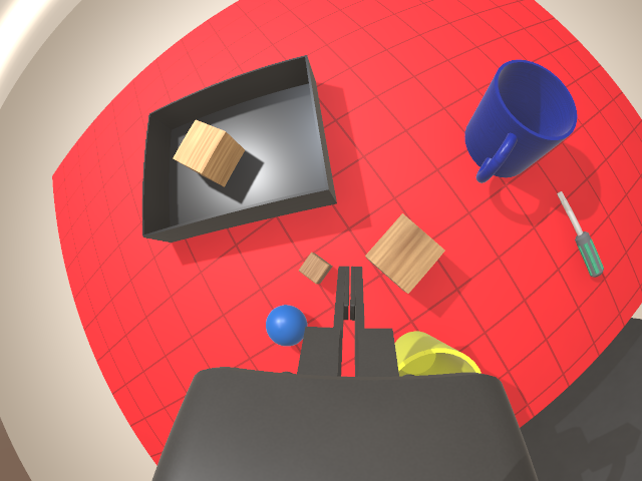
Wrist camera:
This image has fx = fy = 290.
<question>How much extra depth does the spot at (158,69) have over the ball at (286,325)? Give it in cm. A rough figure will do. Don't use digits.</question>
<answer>thirteen centimetres</answer>
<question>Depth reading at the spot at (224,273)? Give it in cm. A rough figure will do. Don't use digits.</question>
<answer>thirty-one centimetres</answer>
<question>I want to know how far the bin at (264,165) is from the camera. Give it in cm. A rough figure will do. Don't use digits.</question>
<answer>thirty-one centimetres</answer>
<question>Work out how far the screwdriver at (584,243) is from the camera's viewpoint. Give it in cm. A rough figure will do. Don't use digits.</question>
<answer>twenty-two centimetres</answer>
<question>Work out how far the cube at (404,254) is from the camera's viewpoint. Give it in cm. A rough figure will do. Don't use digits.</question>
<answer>twenty-three centimetres</answer>
